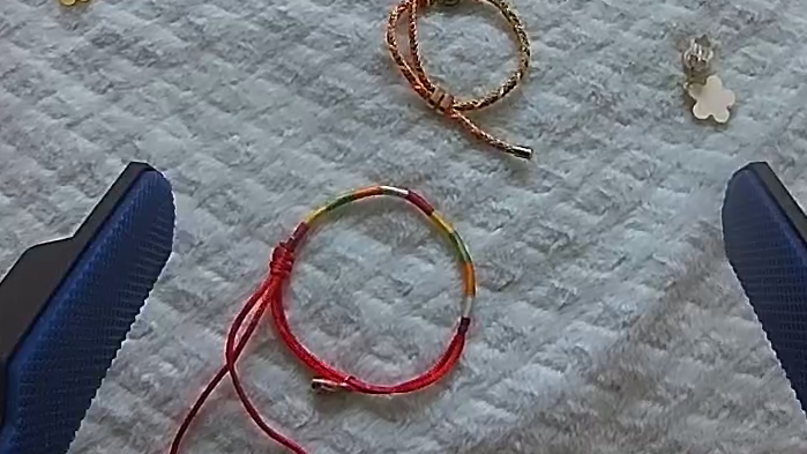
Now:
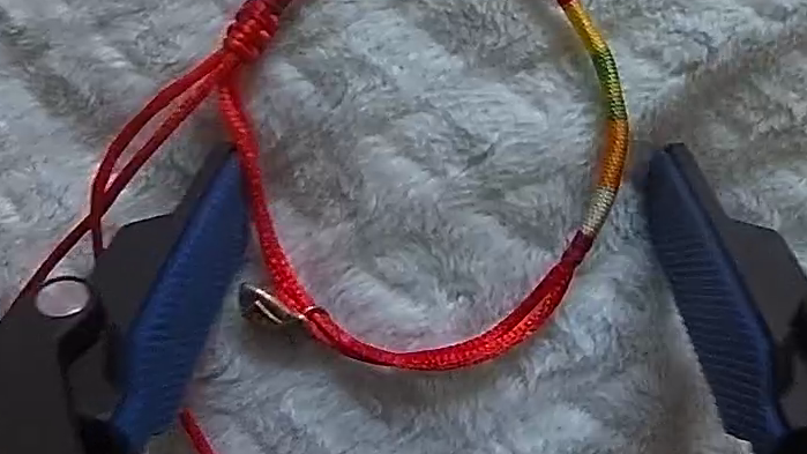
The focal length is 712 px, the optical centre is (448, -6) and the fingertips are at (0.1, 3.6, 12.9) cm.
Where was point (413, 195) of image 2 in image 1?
[383, 314]
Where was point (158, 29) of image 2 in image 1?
[233, 258]
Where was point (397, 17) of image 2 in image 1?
[355, 232]
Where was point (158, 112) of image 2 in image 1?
[254, 304]
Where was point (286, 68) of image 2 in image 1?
[307, 266]
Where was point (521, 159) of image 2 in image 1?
[426, 288]
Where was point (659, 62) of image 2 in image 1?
[486, 227]
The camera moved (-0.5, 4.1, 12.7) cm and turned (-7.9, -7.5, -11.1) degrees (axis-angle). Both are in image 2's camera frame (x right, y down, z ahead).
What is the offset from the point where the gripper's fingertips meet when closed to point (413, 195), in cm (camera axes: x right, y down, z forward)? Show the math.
Same point in image 1: (383, 314)
Lens distortion: too large to triangulate
Depth ≈ 11.1 cm
Right of the camera = (x − centre x) × depth / focal length = (413 − 448) × 11.1 / 712 = -0.5 cm
Down from the camera = (y − centre y) × depth / focal length = (195 − (-6)) × 11.1 / 712 = 3.1 cm
Offset = (right, down, depth) − fingertips = (-0.5, 3.1, 11.1) − (0.1, 3.6, 12.9) = (-0.6, -0.5, -1.8) cm
If I closed now, would that point be between the fingertips? yes
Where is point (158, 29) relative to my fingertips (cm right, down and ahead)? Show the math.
Same point in image 1: (233, 258)
Lens distortion: too large to triangulate
Depth ≈ 12.2 cm
Right of the camera ≈ -5.3 cm
Down from the camera ≈ 0.6 cm
Offset = (right, down, depth) − fingertips = (-5.3, 0.6, 12.2) − (0.1, 3.6, 12.9) = (-5.4, -3.0, -0.7) cm
If I closed now, would that point be between the fingertips? no
